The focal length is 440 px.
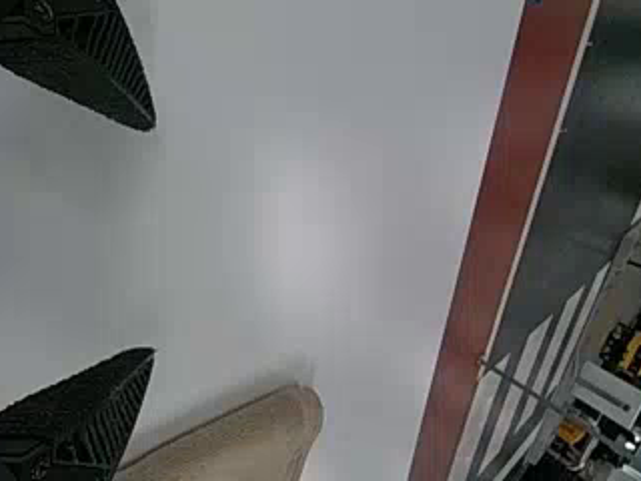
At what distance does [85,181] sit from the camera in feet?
0.721

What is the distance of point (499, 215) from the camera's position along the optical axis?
267.5 cm

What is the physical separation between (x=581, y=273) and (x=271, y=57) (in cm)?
543.9

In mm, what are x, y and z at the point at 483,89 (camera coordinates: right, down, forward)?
(158, -146, 414)

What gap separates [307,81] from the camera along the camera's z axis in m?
0.284

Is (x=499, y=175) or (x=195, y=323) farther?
(x=499, y=175)

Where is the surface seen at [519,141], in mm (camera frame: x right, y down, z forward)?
(1140, -567, 2451)

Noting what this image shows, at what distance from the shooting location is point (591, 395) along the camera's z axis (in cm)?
627.8

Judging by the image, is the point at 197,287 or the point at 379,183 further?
the point at 379,183

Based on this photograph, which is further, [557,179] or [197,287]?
[557,179]

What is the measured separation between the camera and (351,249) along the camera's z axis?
15.01 inches

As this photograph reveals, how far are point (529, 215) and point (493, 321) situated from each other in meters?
0.902

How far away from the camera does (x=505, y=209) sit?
270.1 cm

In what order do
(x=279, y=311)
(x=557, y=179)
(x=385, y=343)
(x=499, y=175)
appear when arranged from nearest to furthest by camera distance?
(x=279, y=311) → (x=385, y=343) → (x=499, y=175) → (x=557, y=179)

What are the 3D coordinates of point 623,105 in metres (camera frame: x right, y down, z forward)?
(2.510, -1.118, 3.511)

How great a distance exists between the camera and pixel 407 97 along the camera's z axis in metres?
0.352

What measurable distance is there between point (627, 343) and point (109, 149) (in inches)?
350.88

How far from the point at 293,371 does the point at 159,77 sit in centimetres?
27.4

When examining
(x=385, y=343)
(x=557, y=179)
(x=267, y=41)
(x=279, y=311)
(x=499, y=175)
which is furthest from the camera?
(x=557, y=179)

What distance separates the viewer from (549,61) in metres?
2.326

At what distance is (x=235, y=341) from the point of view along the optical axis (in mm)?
332

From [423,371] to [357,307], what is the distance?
21.8 centimetres

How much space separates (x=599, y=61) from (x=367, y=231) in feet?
10.593
